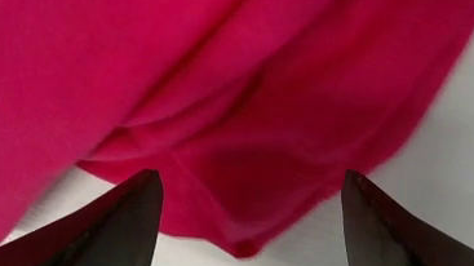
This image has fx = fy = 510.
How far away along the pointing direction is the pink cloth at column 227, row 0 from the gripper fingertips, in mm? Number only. 49
